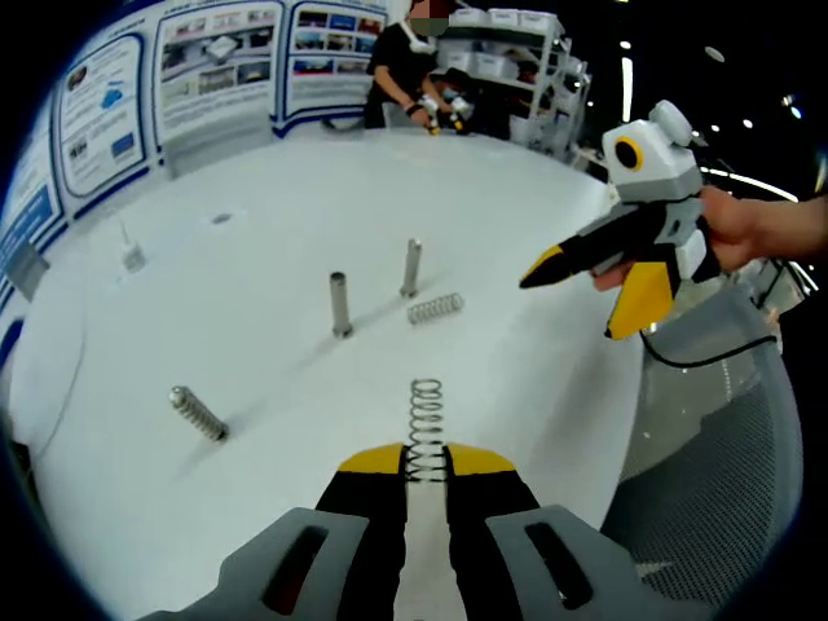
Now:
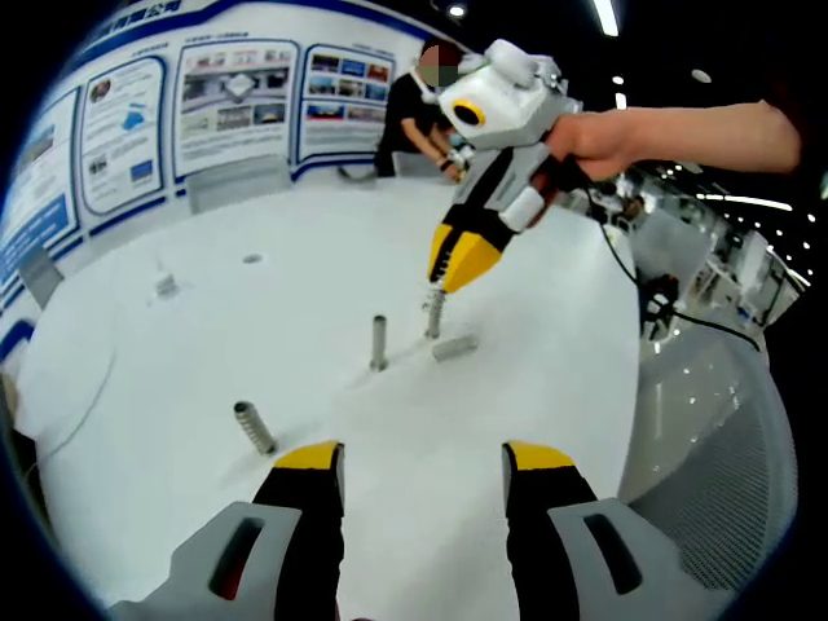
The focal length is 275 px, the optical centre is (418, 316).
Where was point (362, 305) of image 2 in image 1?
[332, 261]
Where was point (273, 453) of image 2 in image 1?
[224, 439]
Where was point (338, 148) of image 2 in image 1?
[327, 102]
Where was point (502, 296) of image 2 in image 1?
[493, 250]
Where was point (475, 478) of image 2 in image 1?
hidden
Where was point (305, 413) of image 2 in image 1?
[260, 390]
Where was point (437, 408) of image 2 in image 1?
[409, 383]
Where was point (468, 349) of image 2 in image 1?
[451, 311]
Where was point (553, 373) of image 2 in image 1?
[548, 341]
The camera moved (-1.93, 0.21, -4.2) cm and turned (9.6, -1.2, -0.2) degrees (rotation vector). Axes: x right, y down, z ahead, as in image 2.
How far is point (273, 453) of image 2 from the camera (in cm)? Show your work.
Match in image 1: (224, 439)
Lens distortion: too large to triangulate
Depth by eye: about 17.2 cm
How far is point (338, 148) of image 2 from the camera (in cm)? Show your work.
Match in image 1: (327, 102)
Lens distortion: too large to triangulate
Depth by eye: about 204.1 cm
